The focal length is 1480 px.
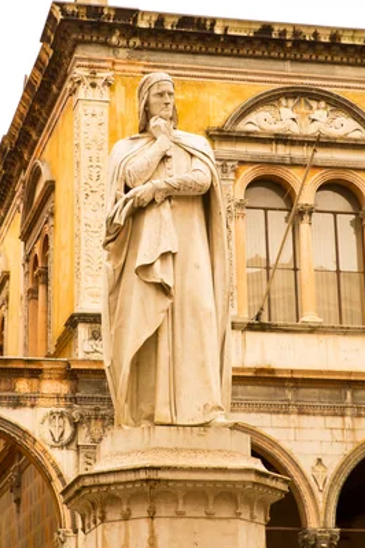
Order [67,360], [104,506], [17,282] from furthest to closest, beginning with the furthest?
1. [17,282]
2. [67,360]
3. [104,506]

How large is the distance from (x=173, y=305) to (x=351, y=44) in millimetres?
16796

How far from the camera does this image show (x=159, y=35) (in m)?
23.2

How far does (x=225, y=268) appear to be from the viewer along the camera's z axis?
26.7 ft

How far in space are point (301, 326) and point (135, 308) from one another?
14.7 meters

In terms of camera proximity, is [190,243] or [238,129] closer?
[190,243]

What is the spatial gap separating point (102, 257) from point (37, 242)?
436 centimetres

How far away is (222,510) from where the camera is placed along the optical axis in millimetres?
7466

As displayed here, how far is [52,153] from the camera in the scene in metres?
25.1

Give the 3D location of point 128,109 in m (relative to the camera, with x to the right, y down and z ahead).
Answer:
(-0.84, -2.55, 22.90)

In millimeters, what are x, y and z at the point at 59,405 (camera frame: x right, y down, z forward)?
(-1732, 1856, 20981)

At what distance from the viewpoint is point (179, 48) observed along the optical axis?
23440 mm

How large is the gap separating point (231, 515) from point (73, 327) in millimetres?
14317

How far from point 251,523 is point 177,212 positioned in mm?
1711

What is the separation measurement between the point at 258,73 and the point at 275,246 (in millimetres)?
2861

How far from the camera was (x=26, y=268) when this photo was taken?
90.0ft

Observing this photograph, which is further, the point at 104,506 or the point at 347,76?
the point at 347,76

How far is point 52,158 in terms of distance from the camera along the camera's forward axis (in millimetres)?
25042

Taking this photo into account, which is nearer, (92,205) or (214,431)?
(214,431)

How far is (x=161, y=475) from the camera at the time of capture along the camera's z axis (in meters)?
7.33

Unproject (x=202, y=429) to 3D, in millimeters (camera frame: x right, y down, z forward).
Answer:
(101, 790, 7590)

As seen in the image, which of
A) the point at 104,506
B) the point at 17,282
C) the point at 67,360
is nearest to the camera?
the point at 104,506

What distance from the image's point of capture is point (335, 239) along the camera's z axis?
76.7 ft
